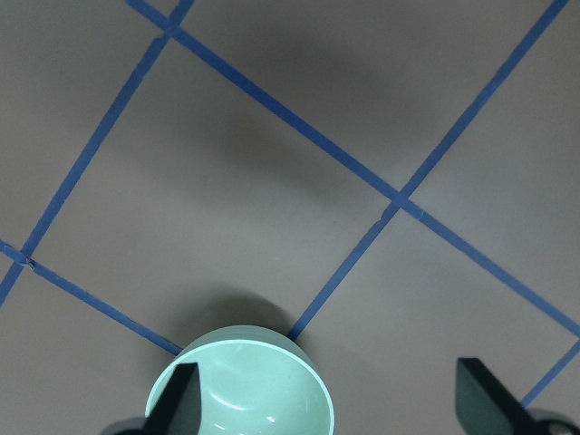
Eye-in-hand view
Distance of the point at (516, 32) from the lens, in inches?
The point at (516, 32) sits about 13.2 in away.
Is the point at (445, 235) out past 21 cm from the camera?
yes
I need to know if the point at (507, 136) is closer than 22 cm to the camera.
no
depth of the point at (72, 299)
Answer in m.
I'd estimate 0.376 m.
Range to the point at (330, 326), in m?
0.392 m or so.
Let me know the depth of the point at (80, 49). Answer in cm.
Around 32.7 cm.
